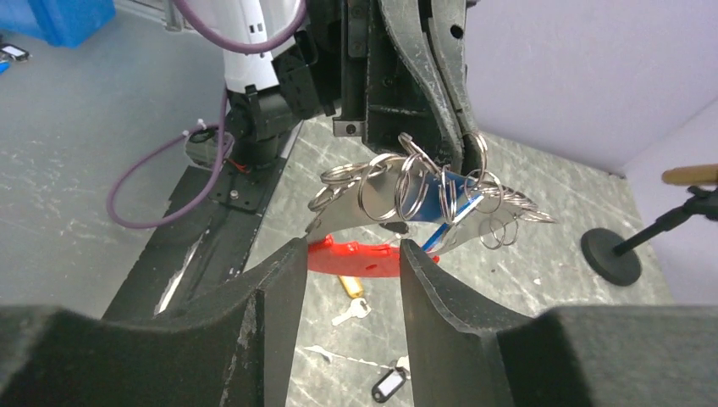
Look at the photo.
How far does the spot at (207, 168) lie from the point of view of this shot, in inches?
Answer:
21.1 inches
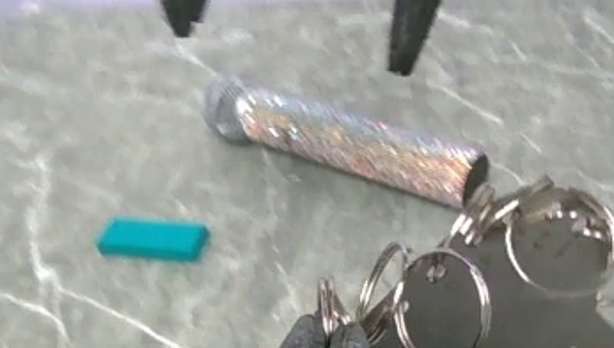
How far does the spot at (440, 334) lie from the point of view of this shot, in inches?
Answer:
6.0 inches
